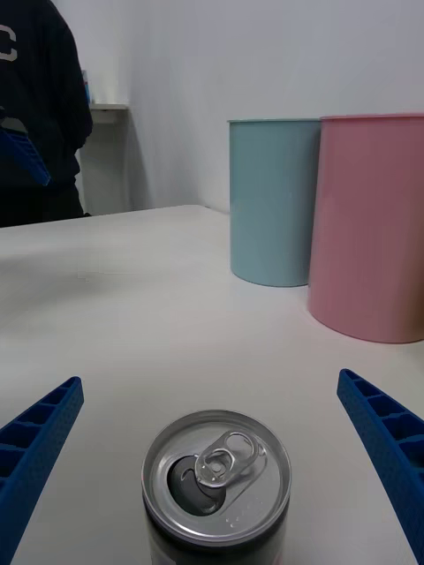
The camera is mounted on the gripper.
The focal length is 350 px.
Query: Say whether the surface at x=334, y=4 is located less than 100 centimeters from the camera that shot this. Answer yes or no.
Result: yes
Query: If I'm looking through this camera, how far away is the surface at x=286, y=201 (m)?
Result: 0.441 meters
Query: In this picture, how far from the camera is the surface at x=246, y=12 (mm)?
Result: 696 millimeters
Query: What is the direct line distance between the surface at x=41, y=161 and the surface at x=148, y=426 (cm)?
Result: 31.9 centimeters
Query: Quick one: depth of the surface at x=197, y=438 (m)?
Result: 0.136 meters
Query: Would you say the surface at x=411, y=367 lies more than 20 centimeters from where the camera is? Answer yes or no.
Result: yes
